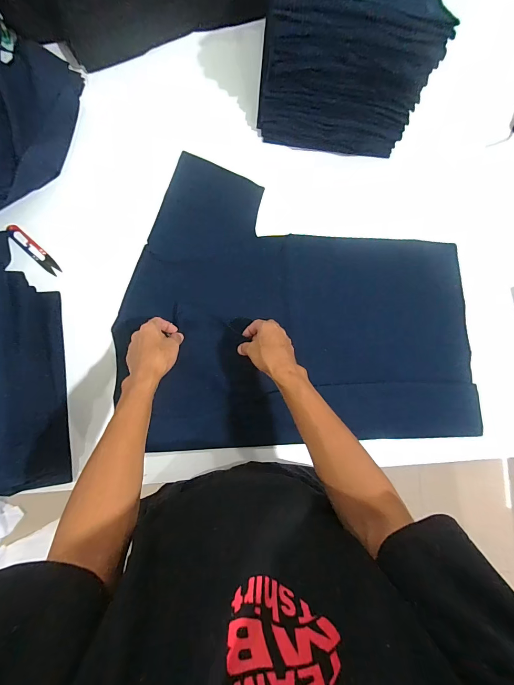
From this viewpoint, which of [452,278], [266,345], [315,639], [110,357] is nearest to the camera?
[315,639]

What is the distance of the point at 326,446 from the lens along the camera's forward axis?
0.42 meters

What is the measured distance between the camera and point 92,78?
0.63m

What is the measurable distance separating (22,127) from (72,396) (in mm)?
493

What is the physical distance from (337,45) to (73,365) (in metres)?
0.73

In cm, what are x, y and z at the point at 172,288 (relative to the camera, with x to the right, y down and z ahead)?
(-15.9, -10.1, 58.6)

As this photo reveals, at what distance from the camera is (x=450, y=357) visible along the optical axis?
2.102 feet

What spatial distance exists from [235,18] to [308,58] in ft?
0.69

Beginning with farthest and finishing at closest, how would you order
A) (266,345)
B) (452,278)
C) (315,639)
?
(452,278) > (266,345) > (315,639)

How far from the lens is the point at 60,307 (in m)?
0.58

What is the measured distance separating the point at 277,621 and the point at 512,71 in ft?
4.01

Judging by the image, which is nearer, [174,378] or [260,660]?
[260,660]

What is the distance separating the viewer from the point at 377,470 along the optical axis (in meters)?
0.40

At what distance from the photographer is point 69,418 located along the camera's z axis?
55.3 centimetres

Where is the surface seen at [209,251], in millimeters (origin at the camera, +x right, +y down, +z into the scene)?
(-91, -176, 607)

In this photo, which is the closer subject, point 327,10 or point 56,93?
point 327,10

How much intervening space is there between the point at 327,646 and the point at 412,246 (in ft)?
2.15

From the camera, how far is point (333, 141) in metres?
0.65

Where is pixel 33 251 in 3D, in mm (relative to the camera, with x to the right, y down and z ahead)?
(-408, -167, 572)

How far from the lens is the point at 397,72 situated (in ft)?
1.82

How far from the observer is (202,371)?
59.1 cm

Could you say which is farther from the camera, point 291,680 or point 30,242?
point 30,242

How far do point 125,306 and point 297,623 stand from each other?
20.49 inches
